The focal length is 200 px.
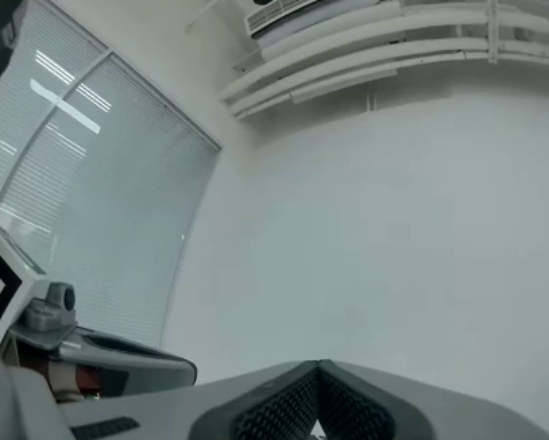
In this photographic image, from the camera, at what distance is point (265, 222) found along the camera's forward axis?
137.9 centimetres

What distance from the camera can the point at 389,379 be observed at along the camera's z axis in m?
0.058

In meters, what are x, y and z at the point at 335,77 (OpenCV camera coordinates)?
(0.369, -1.010, 1.284)

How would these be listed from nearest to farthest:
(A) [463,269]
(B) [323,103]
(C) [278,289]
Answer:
(A) [463,269], (C) [278,289], (B) [323,103]

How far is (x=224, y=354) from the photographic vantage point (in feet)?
3.333

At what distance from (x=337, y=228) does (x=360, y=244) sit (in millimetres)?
161

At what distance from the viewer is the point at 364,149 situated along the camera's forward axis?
1.186 m

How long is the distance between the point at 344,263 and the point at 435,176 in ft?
2.155

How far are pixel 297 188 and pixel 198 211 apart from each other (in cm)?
70.7

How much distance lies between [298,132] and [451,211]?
4.279ft

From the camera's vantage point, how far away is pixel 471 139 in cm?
78.8

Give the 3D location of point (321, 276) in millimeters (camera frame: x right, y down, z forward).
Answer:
(228, 274, 956)

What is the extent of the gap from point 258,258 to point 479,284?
115.7cm

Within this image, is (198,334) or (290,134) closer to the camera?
(198,334)

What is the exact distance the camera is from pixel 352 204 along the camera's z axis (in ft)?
3.437

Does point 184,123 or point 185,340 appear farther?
point 184,123

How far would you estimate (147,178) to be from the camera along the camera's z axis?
1.237 m

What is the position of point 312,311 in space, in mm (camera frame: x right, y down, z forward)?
(171, 434, 895)

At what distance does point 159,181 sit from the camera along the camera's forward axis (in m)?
1.301

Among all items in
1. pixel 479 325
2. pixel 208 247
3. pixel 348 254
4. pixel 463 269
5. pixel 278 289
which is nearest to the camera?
pixel 479 325

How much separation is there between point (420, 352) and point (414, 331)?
3.60 inches

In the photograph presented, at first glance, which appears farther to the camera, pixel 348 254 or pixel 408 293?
pixel 348 254

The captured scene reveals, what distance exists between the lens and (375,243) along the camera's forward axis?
87.1cm
